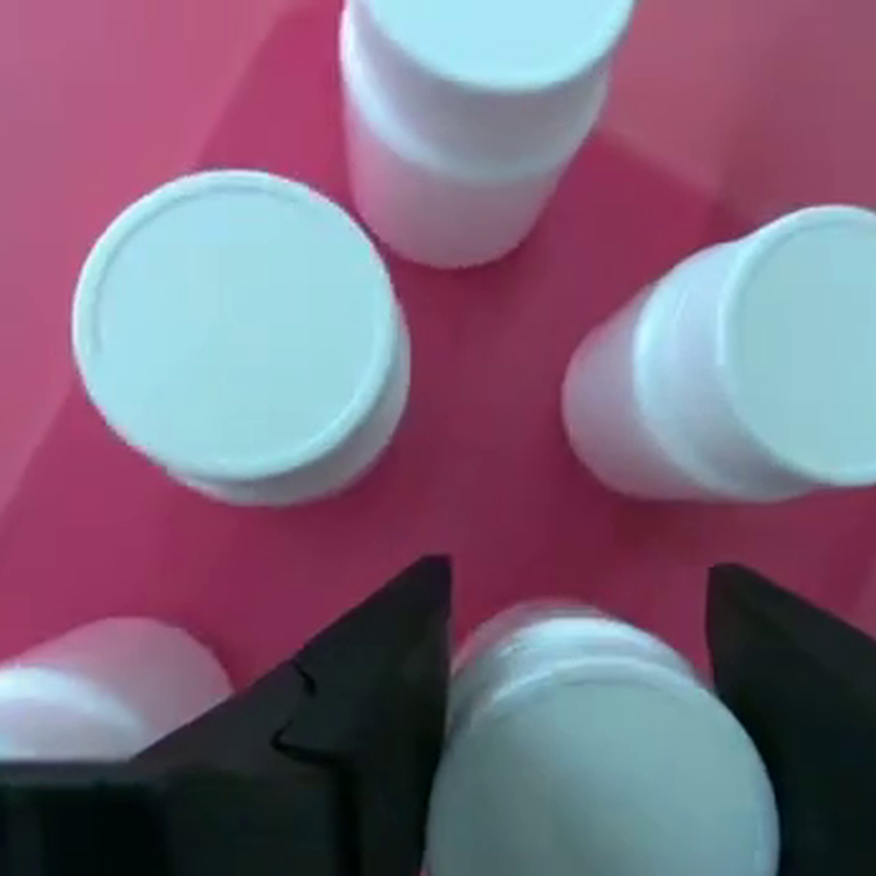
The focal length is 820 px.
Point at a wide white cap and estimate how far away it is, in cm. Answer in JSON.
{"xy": [239, 327], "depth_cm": 9.5}
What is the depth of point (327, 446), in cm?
9.6
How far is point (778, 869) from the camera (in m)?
0.08
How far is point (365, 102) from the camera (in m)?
0.12
